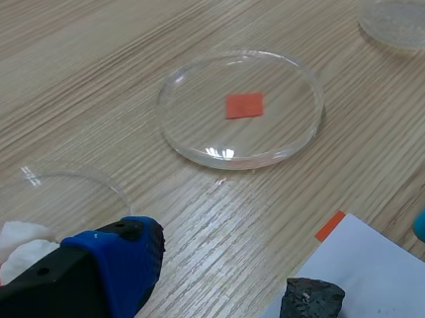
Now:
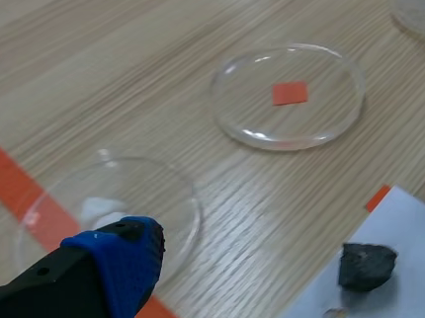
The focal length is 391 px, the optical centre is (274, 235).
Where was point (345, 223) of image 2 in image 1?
[294, 254]
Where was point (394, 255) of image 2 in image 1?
[342, 295]
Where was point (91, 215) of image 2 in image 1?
[9, 242]
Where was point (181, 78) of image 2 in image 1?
[129, 85]
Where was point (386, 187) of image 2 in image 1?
[341, 213]
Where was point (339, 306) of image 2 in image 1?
out of view
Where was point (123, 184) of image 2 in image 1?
[54, 204]
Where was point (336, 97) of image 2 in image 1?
[294, 111]
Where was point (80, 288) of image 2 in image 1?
on the gripper
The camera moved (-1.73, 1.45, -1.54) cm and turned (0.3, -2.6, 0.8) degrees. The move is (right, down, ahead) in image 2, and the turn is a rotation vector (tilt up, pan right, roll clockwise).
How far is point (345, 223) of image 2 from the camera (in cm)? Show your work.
Match in image 1: (294, 254)
Lens distortion: small
Without the rotation = (294, 254) rotated by (-0.3, 2.6, -0.8) degrees = (312, 256)
Disparity in x = 312 - 345 = -33 px
Pixels from centre = 312 - 274 = 38 px
Depth = (focal length * move right - pixels from centre * move ahead) / disparity = (391 * (-1.73) - 38 * (-1.54)) / (-33) = (-676.43 - (-58.52)) / (-33) = -617.91 / (-33) = 18.7 cm
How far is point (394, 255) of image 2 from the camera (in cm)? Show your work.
Match in image 1: (342, 295)
Lens distortion: small
Without the rotation = (342, 295) rotated by (-0.3, 2.6, -0.8) degrees = (361, 297)
Disparity in y = 297 - 255 = 42 px
Pixels from centre = 297 - 235 = 62 px
Depth = (focal length * move down - pixels from centre * move ahead) / disparity = (391 * 1.45 - 62 * (-1.54)) / 42 = (566.95 - (-95.48)) / 42 = 662.43 / 42 = 15.8 cm
